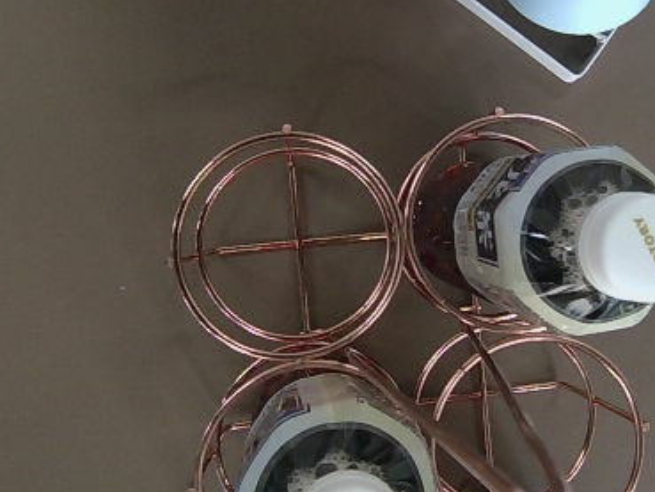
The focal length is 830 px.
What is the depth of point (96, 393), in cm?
41.1
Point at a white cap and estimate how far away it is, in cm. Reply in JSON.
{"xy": [639, 238], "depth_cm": 22.5}
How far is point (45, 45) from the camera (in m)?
0.414
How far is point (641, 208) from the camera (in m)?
0.226
